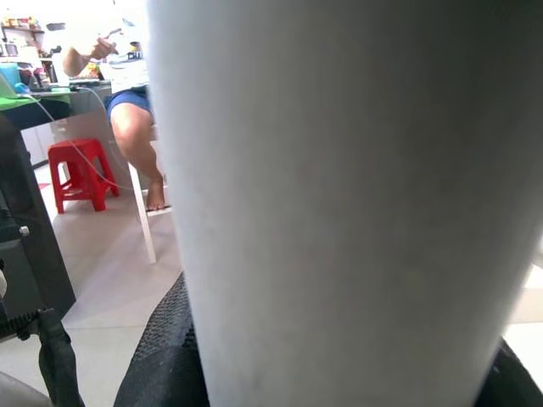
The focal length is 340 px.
* **point (x=221, y=328) observed depth:** 63 mm
* **point (x=466, y=114) camera distance:** 48 mm
* **the leg at (x=340, y=204) observed depth:** 51 mm
